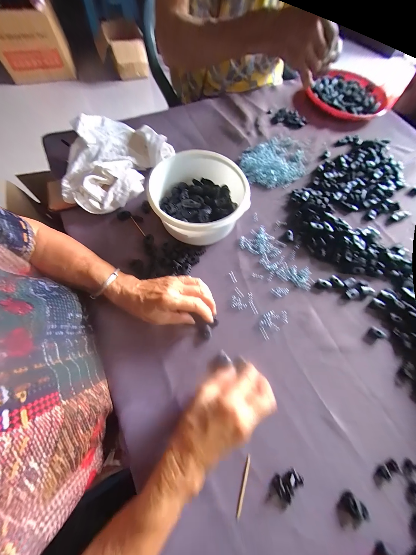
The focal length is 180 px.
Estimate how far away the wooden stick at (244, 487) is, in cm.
22.5
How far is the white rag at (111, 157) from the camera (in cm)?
37.8
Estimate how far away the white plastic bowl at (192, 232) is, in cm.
33.2
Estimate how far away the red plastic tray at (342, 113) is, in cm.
49.5
